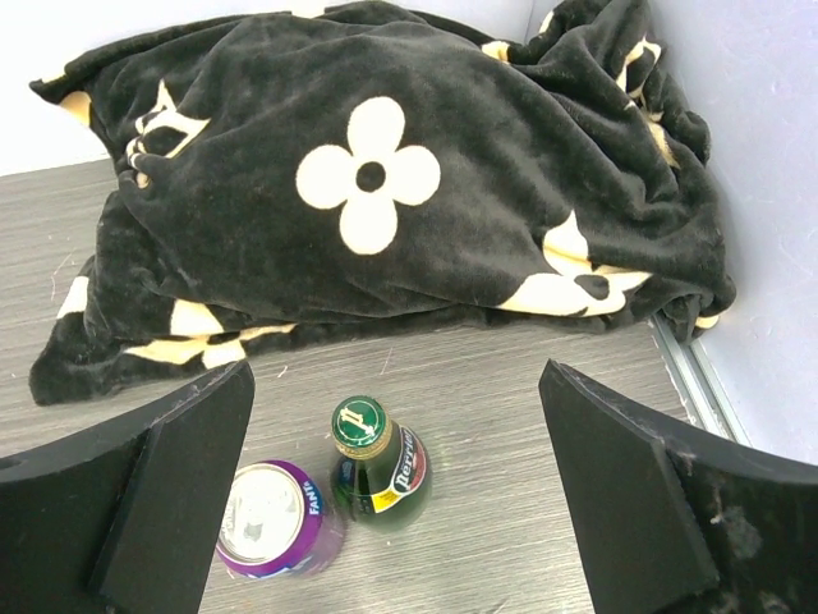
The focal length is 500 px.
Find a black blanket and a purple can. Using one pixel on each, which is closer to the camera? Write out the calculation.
Black blanket: pixel (364, 169), depth: about 37.0 cm
Purple can: pixel (283, 527), depth: about 27.7 cm
Compare the depths: 27.7 < 37.0
Closer to the camera: purple can
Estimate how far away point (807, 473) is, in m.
0.068
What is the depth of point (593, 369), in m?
0.429
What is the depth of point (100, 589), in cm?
7.7
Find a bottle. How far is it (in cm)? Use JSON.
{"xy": [381, 473], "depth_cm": 26.1}
